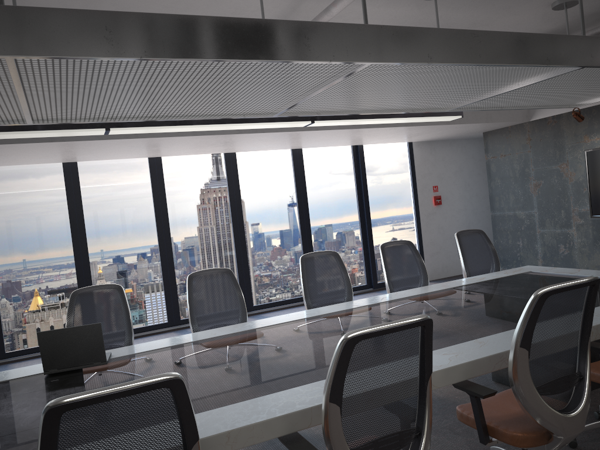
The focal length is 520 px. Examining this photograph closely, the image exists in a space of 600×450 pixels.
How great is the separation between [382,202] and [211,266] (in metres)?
3.24

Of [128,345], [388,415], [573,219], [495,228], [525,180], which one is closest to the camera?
[388,415]

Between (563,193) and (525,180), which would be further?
(525,180)

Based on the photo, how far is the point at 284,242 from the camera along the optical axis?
8468 mm

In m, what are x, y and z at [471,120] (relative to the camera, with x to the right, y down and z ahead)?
(2.51, -1.53, 7.60)

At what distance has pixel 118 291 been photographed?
4.09 metres

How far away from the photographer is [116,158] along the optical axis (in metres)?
7.10

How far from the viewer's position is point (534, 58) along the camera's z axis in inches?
122

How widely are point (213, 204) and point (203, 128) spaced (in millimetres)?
3116

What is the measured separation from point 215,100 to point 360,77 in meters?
0.89

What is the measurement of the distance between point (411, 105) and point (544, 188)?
4.78m

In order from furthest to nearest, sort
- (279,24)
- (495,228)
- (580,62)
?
(495,228), (580,62), (279,24)

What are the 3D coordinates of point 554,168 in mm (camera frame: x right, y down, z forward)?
(3807, -848, 7789)

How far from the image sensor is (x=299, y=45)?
2472 mm

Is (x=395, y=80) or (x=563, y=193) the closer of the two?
(x=395, y=80)

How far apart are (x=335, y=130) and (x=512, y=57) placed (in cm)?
377

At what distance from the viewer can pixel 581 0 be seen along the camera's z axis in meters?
3.30

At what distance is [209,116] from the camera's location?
3.66m

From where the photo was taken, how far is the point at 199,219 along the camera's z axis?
790 cm

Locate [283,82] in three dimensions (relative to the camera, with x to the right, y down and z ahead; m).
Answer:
(-0.09, -0.81, 2.93)

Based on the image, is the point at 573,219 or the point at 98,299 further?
the point at 573,219

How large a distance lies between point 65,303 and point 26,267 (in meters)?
0.70

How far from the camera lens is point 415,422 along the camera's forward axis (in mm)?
2121
